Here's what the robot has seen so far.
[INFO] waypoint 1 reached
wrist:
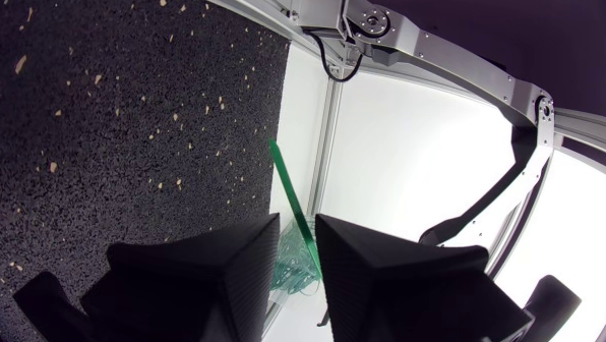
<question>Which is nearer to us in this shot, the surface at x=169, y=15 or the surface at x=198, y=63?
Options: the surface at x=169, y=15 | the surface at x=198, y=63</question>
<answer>the surface at x=169, y=15</answer>
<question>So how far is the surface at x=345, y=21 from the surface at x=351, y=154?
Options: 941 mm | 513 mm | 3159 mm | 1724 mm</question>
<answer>513 mm</answer>
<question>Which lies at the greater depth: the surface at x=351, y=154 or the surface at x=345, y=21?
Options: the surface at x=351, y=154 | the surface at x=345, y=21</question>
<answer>the surface at x=351, y=154</answer>
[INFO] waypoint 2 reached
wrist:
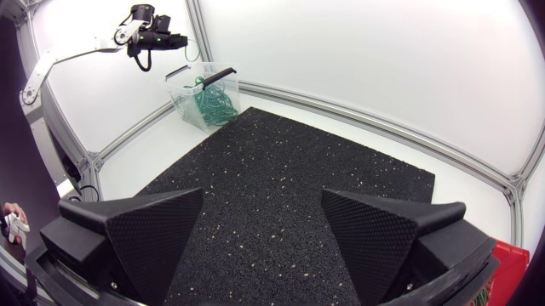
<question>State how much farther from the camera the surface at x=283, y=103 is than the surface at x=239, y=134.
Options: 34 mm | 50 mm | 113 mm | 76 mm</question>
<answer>113 mm</answer>
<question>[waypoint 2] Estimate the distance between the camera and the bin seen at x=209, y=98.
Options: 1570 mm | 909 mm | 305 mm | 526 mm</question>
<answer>526 mm</answer>
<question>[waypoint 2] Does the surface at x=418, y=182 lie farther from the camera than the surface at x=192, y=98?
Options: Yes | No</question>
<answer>No</answer>
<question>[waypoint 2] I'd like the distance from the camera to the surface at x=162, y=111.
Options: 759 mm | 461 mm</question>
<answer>759 mm</answer>
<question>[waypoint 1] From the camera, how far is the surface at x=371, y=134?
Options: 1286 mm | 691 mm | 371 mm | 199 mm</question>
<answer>691 mm</answer>
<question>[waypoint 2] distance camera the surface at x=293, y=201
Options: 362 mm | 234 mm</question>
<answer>362 mm</answer>
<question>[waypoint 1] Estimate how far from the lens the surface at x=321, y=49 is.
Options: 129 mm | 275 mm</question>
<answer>275 mm</answer>
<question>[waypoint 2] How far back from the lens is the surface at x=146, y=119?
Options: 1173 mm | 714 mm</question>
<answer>714 mm</answer>
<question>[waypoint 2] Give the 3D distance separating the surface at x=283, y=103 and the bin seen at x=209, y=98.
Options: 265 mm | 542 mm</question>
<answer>265 mm</answer>
